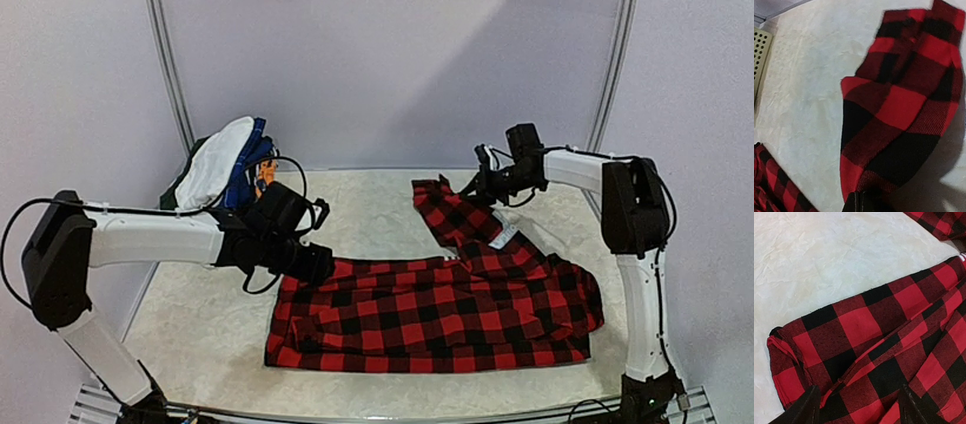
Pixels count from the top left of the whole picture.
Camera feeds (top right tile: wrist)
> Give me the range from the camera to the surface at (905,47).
Roughly 17.1 cm from the viewpoint.
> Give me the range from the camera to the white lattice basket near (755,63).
Roughly 44.1 cm from the viewpoint.
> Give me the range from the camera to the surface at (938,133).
Roughly 13.3 cm from the viewpoint.
